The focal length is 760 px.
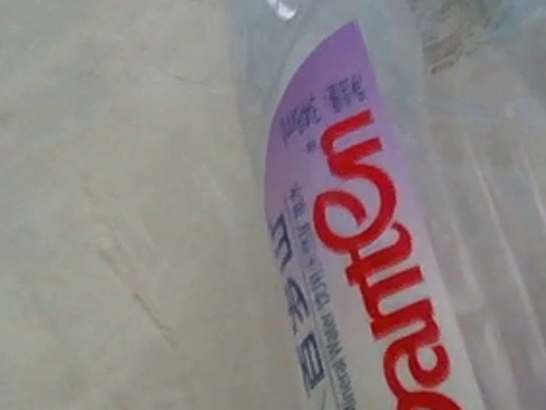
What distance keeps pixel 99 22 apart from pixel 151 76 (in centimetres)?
1.7

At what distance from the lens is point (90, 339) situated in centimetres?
12.2

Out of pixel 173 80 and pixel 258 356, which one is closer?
pixel 258 356

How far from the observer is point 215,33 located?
167 mm

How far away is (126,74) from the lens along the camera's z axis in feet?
0.510

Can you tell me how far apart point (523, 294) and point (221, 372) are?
0.057 m

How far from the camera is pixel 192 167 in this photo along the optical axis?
0.477ft

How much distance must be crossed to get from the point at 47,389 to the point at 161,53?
0.073 metres

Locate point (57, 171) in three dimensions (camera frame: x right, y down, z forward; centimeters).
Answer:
(-3.7, -0.6, 14.0)

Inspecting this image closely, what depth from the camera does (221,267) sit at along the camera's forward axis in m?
0.134

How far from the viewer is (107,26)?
16.1 cm

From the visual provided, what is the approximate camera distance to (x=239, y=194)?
144mm

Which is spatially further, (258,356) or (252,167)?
(252,167)

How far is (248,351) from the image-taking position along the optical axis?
126 millimetres

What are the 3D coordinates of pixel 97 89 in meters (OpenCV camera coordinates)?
(-0.032, -0.021, 0.152)

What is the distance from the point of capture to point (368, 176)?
0.093 m

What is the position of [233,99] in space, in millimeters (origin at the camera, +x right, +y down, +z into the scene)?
(-7, -21, 157)

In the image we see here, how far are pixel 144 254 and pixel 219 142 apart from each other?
0.096ft

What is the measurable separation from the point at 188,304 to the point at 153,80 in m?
0.050

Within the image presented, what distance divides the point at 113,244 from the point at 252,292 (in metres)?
0.025
